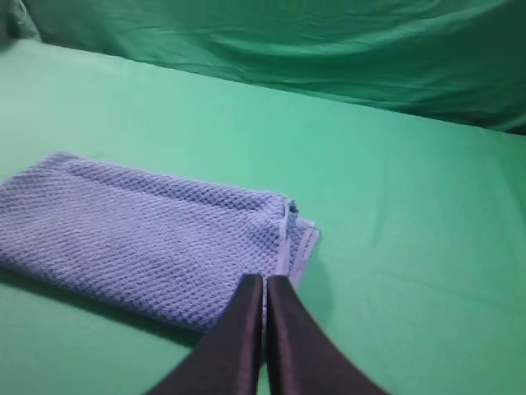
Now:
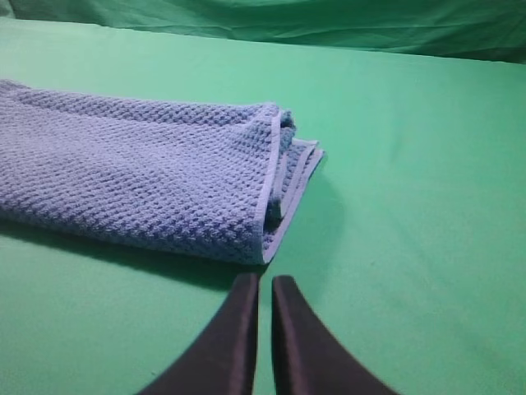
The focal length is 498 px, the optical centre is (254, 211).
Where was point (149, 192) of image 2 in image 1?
[187, 282]
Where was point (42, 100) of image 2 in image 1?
[91, 173]
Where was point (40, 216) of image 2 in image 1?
[107, 298]
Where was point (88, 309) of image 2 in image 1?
[146, 379]
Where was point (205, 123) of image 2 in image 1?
[226, 205]
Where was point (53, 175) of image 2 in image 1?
[113, 260]
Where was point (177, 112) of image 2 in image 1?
[203, 193]
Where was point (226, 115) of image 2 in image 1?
[243, 201]
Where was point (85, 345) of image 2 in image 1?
out of view
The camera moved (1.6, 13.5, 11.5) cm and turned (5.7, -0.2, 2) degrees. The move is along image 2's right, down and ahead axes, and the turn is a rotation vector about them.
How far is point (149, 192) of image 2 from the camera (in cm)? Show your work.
Match in image 1: (187, 282)
Lens distortion: small
Corrected for the turn = (187, 282) rotated by (-5.7, 0.2, -2) degrees = (191, 336)
Disparity in y = 336 − 192 = 144 px
Pixels from centre = 336 − 211 = 125 px
Depth = (focal length × move down − pixels from centre × move ahead) / disparity = (498 × 13.5 − 125 × 11.5) / 144 = (6723 − 1437.5) / 144 = 5285.5 / 144 = 36.7 cm
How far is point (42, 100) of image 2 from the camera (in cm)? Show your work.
Match in image 1: (91, 173)
Lens distortion: small
Corrected for the turn = (91, 173) rotated by (-5.7, 0.2, -2) degrees = (93, 228)
Disparity in y = 228 − 100 = 128 px
Pixels from centre = 228 − 211 = 17 px
Depth = (focal length × move down − pixels from centre × move ahead) / disparity = (498 × 13.5 − 17 × 11.5) / 128 = (6723 − 195.5) / 128 = 6527.5 / 128 = 51.0 cm
